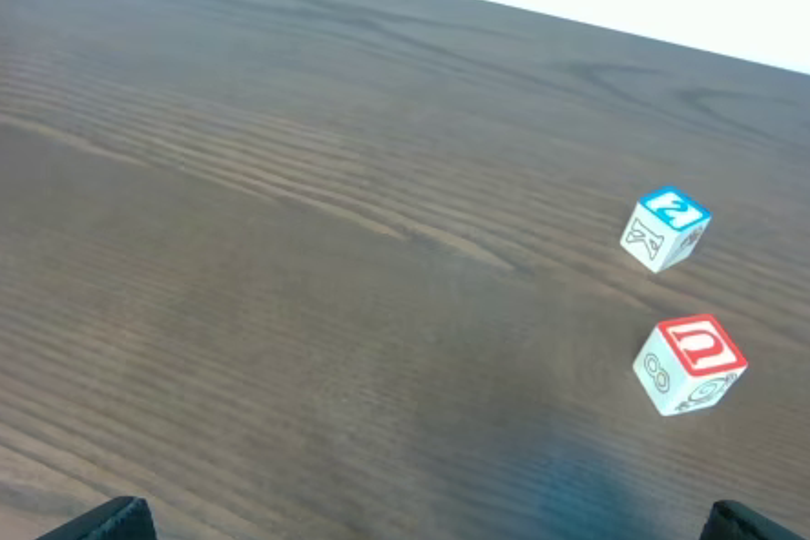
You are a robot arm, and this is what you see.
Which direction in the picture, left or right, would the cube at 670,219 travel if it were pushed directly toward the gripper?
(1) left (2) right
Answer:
1
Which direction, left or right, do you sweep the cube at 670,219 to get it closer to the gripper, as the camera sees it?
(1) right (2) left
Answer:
2
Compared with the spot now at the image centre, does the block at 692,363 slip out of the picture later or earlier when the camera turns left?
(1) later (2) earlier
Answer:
2
